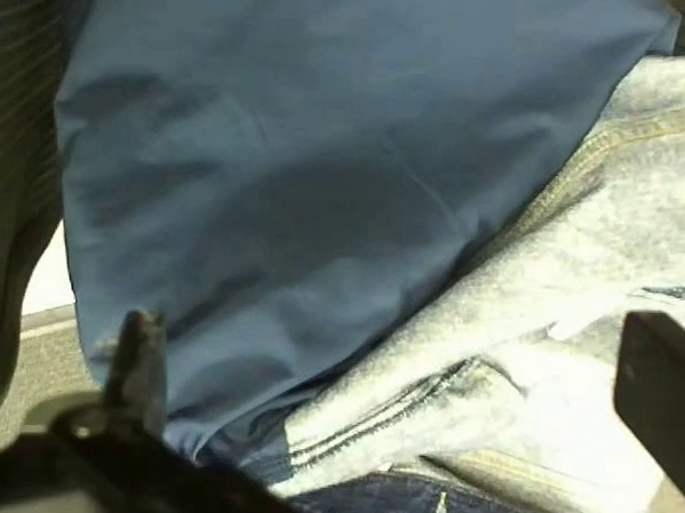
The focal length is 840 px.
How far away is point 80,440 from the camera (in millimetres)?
108

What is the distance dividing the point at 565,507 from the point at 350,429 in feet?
0.675

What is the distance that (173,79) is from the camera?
0.415m

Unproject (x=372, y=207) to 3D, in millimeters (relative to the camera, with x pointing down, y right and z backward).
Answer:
(-25, 14, -422)

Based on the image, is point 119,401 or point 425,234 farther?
point 425,234

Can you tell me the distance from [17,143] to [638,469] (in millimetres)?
423

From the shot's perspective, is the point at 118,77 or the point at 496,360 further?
the point at 496,360

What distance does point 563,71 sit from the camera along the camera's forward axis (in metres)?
0.423

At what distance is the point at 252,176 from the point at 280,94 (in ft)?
0.144

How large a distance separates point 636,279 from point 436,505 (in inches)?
8.18

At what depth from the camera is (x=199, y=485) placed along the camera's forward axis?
0.094 m

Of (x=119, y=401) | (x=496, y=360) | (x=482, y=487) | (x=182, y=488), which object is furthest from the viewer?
(x=482, y=487)

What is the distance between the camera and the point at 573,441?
0.542 metres

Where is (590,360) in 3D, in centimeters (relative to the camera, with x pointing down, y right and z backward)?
(5.6, 13.3, -48.5)

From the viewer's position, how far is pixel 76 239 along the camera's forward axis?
1.325ft

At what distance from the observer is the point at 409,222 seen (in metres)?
0.423

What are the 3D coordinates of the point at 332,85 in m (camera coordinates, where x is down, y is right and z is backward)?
(-0.086, -0.006, -0.419)

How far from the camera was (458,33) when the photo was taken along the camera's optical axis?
415mm

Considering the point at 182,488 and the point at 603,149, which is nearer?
the point at 182,488

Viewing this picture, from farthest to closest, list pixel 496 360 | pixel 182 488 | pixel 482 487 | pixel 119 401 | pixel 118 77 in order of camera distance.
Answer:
pixel 482 487, pixel 496 360, pixel 118 77, pixel 119 401, pixel 182 488

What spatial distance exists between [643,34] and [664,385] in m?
0.317

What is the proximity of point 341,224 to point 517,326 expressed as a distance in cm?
10.1

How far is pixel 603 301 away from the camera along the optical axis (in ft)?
1.447
